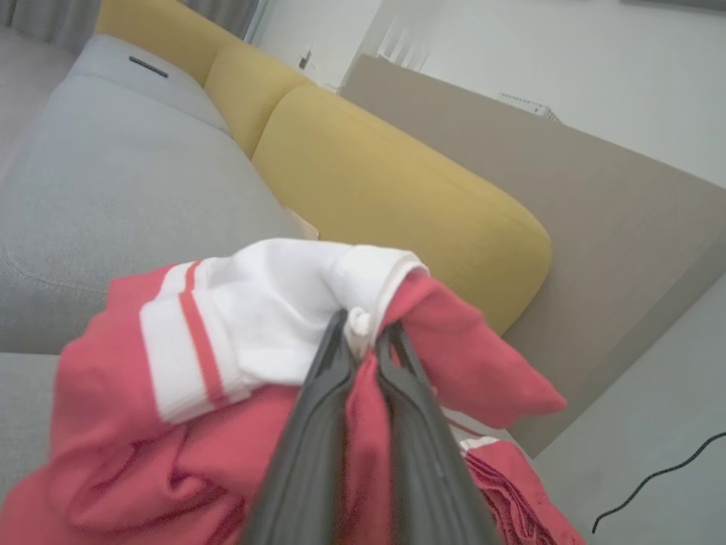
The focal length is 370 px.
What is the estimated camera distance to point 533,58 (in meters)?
1.289

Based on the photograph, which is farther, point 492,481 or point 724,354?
point 724,354

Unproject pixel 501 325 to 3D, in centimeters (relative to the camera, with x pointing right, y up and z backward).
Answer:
(30.2, -11.5, -80.0)

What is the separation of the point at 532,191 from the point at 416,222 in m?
0.351

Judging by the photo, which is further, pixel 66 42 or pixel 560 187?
pixel 66 42

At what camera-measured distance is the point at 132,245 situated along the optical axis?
19.66 inches

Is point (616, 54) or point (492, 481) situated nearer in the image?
point (492, 481)

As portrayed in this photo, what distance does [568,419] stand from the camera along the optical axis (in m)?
0.885

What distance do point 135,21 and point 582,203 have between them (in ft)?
8.271

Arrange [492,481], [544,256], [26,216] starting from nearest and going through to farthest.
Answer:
1. [492,481]
2. [26,216]
3. [544,256]

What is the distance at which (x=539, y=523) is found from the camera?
32.1cm

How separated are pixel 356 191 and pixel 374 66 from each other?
91.0 cm

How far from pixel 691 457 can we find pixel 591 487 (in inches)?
9.20

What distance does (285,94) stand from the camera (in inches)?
57.27

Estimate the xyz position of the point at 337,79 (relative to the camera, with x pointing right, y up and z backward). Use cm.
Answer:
(-11.7, 89.5, -174.2)

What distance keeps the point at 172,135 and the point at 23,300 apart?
688mm

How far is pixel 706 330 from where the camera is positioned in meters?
0.783

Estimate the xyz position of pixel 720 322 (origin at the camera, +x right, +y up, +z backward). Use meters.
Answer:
(0.776, -0.108, -0.768)

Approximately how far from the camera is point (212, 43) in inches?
88.22

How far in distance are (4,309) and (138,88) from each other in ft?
3.619

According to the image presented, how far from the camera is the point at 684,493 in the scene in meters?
0.742

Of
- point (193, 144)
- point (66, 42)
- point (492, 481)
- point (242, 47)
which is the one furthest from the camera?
point (66, 42)

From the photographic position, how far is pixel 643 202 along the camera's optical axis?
0.709 m
